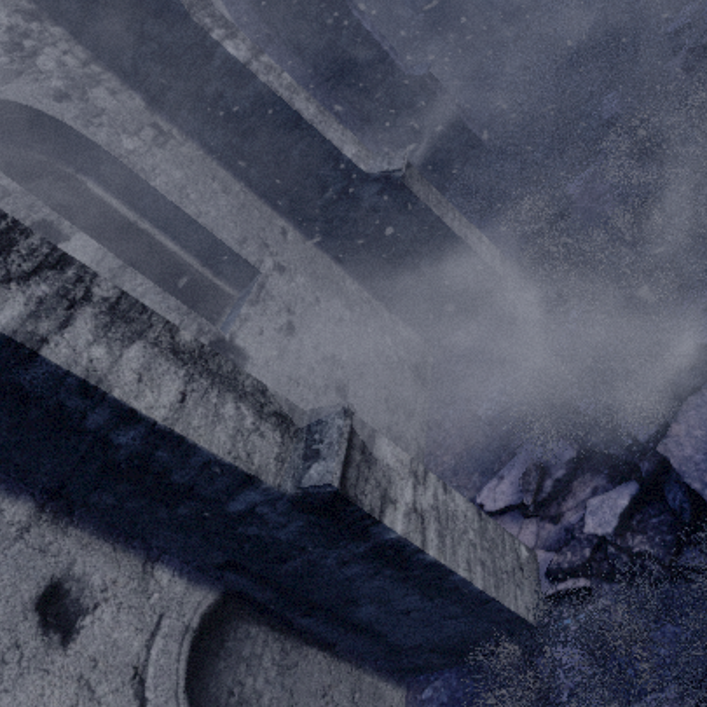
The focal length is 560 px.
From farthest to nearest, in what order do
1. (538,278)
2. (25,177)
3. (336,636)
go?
(538,278), (25,177), (336,636)

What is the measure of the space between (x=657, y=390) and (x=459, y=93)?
45.4 ft

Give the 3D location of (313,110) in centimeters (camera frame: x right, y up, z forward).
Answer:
(-44, 275, 627)

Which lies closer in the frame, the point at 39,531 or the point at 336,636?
the point at 39,531

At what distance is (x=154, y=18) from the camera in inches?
219

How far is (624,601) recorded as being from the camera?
3357 millimetres

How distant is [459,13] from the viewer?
1484 centimetres

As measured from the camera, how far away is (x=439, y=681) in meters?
4.46

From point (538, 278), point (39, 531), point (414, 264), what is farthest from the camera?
point (414, 264)

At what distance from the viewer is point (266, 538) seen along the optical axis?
354 centimetres

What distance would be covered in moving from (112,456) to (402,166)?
4.54 meters

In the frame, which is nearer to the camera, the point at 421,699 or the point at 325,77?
the point at 421,699

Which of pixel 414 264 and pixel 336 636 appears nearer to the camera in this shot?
pixel 336 636

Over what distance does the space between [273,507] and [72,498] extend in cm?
127

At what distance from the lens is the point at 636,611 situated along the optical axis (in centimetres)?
328

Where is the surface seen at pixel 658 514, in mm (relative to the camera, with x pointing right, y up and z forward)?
(2075, -1082, 3700)

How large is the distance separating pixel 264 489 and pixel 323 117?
15.4 ft

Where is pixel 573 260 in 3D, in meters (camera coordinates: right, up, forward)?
(2.34, 0.99, 5.76)

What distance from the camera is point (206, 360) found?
10.8 ft

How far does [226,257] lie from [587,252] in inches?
150

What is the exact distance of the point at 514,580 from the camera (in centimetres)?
387

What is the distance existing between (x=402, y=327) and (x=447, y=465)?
2.19 m

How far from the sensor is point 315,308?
20.9 feet
